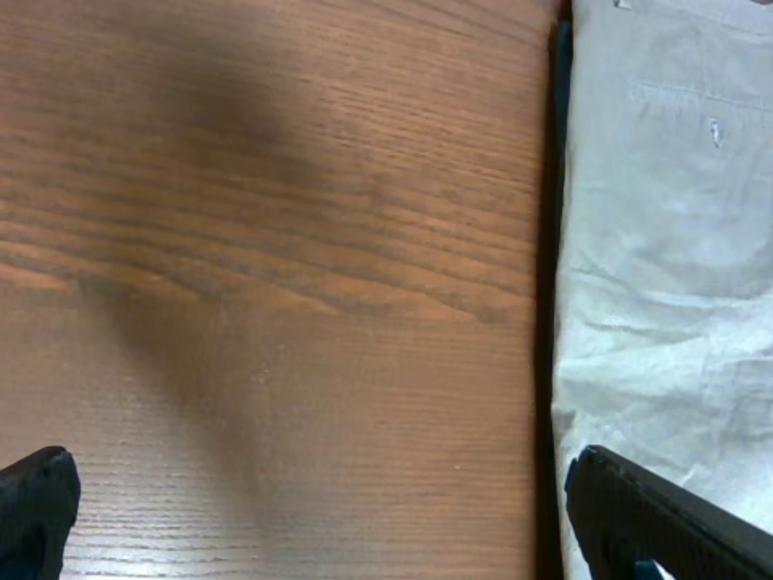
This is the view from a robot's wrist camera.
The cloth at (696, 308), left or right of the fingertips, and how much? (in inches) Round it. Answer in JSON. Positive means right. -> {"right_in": 10}
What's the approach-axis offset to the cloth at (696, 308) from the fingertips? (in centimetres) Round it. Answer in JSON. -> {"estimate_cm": 24}
